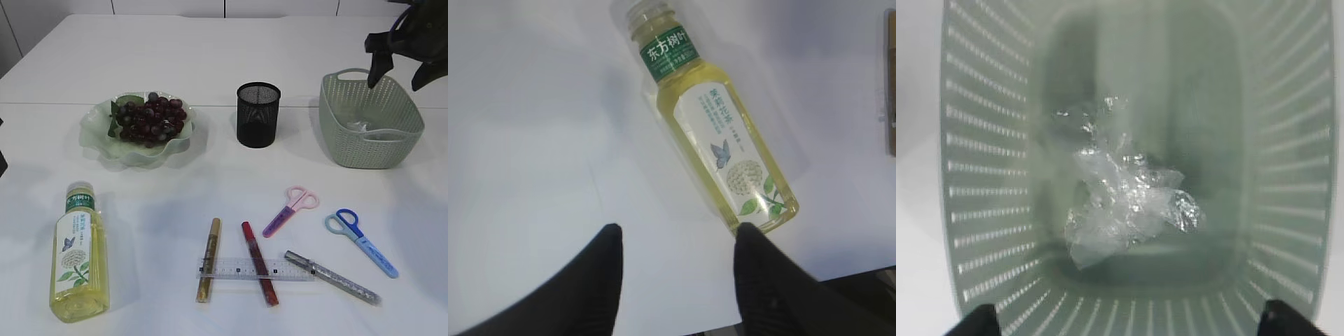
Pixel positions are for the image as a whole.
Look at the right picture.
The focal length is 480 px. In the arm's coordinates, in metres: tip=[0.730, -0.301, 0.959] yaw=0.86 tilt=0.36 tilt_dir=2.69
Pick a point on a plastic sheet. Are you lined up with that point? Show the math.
Plastic sheet: pixel (1124, 204)
Spot straight below the gripper: (1146, 236)
Gap right in the picture ≈ -0.013 m
Gap up in the picture ≈ 0.018 m
Picture right, in the arm's axes = (cos(yaw), sin(yaw)) = (cos(0.86), sin(0.86)) = (0.652, 0.758)
Picture up, in the arm's axes = (-sin(yaw), cos(yaw)) = (-0.758, 0.652)
Move = gap right × picture right + gap up × picture up = -0.013 × (0.652, 0.758) + 0.018 × (-0.758, 0.652) = (-0.022, 0.002) m
New position = tip + move = (0.730, -0.301) + (-0.022, 0.002) = (0.708, -0.299) m
Length of the move = √((-0.022)² + 0.002²) = 0.022 m
Lined up (within 0.02 m)? 0.022 ≥ 0.02, so no
